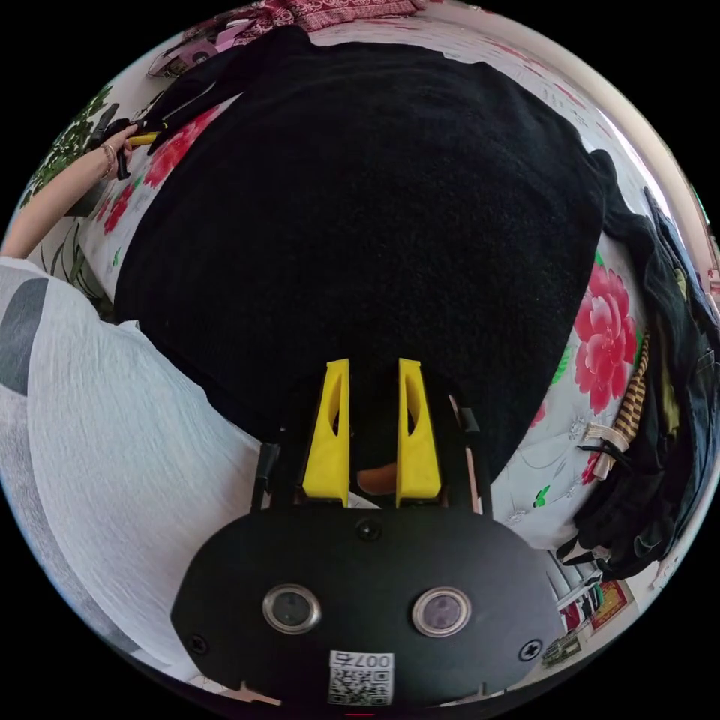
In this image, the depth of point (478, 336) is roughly 6.2 inches.
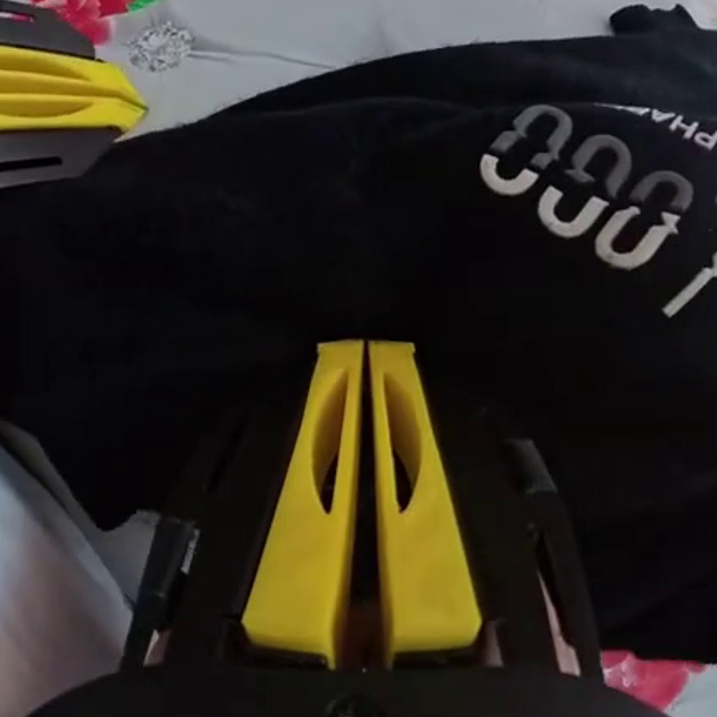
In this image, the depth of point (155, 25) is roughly 7.8 inches.
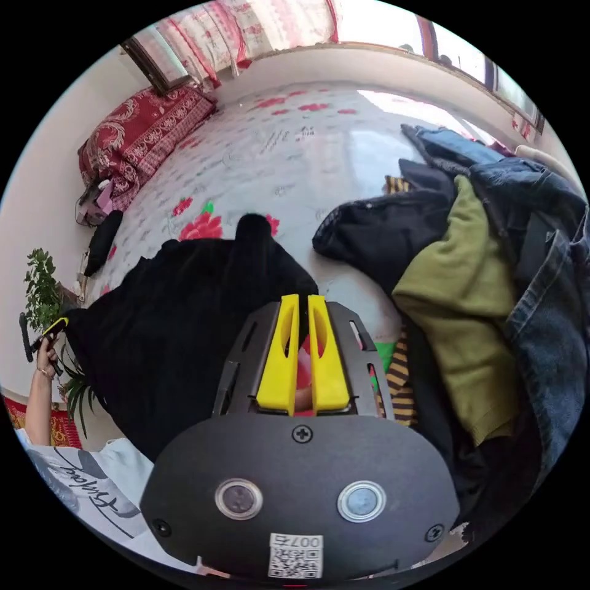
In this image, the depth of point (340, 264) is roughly 10.1 inches.
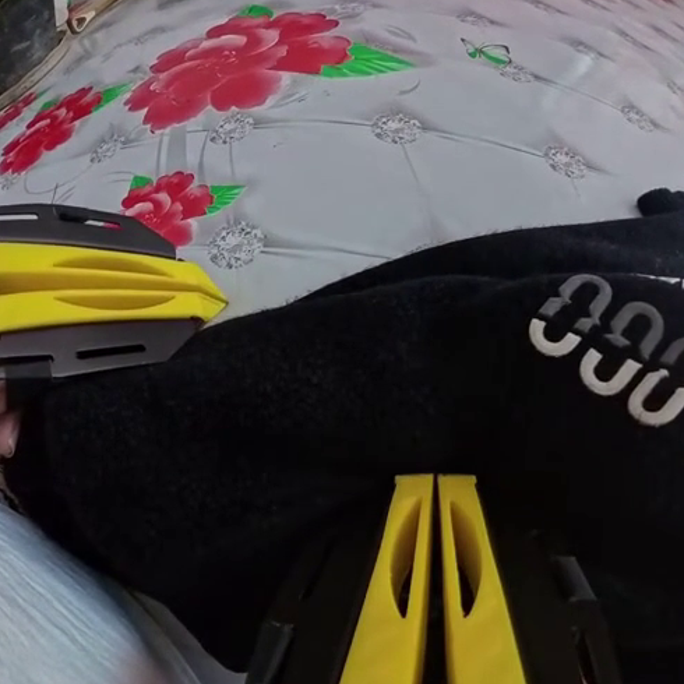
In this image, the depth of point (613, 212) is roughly 9.3 inches.
